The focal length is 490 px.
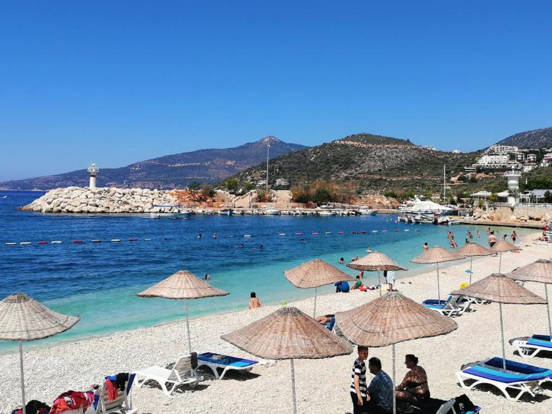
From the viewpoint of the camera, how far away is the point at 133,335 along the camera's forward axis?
12139 millimetres

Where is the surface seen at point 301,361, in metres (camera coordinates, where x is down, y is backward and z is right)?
(2.87, -8.96, 0.49)

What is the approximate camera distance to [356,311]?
228 inches

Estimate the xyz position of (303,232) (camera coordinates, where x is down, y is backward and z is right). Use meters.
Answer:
(2.81, -52.51, 2.99)

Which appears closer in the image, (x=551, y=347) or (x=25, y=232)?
(x=551, y=347)

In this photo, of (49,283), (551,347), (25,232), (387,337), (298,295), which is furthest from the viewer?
(25,232)

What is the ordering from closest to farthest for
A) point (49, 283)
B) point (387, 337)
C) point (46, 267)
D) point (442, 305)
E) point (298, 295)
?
point (387, 337)
point (442, 305)
point (298, 295)
point (49, 283)
point (46, 267)

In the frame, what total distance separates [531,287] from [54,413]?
15892 millimetres

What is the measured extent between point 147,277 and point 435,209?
45.4m

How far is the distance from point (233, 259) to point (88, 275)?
939 centimetres

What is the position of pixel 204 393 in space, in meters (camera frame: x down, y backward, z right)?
(2.94, -7.69, -1.12)

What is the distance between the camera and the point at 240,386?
26.1 ft

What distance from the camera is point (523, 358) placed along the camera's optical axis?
8583 mm

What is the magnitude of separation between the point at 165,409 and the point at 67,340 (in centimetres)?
650

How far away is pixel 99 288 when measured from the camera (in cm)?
2077

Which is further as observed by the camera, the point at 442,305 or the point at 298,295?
the point at 298,295

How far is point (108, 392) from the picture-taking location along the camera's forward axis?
6.55 meters

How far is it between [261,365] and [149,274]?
56.6 ft

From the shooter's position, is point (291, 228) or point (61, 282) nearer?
point (61, 282)

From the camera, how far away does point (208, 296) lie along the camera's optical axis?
886 centimetres

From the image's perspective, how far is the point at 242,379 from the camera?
828 cm

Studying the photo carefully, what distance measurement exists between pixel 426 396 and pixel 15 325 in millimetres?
5112

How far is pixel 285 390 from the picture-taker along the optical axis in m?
7.64
